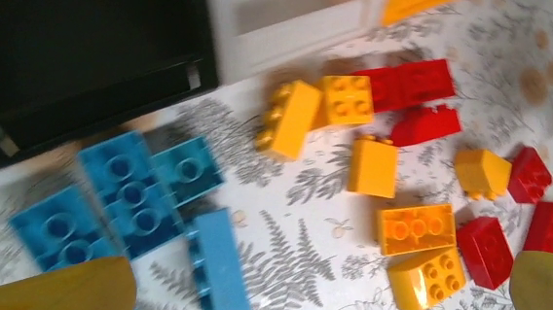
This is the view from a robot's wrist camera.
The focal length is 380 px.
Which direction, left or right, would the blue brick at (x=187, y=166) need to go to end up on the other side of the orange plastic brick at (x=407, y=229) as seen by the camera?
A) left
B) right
B
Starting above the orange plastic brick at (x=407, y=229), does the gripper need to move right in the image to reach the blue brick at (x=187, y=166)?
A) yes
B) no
B
